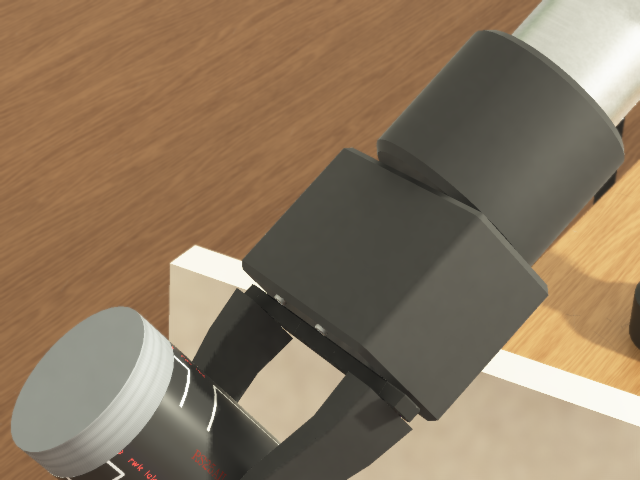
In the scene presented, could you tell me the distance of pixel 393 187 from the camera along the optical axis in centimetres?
63.2

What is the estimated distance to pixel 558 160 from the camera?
614 millimetres

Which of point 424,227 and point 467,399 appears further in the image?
point 467,399

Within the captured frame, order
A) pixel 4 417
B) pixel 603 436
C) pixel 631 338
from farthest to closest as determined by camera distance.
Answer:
pixel 4 417, pixel 631 338, pixel 603 436

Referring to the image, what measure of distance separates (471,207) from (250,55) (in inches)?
106.70

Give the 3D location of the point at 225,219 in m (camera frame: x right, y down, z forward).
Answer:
(-0.144, -0.031, 2.733)

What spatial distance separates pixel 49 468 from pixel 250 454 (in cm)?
6.8

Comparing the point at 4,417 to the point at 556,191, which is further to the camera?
the point at 4,417

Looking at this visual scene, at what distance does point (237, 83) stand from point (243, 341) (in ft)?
8.320

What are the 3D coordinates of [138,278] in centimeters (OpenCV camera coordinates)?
(-25.9, 5.5, 256.4)

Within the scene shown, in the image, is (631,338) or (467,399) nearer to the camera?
(467,399)

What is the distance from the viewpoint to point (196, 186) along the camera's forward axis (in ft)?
9.264

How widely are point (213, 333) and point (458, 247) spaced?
12.2cm

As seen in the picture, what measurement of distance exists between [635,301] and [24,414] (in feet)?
1.934

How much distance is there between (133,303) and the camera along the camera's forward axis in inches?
98.52

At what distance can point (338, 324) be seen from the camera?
0.598m

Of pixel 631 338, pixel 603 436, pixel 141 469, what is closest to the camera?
pixel 141 469

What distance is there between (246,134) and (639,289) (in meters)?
1.920

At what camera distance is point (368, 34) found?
3413 millimetres

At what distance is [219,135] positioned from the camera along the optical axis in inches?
117.71

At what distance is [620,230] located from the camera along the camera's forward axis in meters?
1.257

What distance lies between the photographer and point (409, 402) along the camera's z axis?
1.911 feet

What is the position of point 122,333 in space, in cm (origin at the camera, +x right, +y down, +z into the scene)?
(-6.6, 3.1, 59.7)
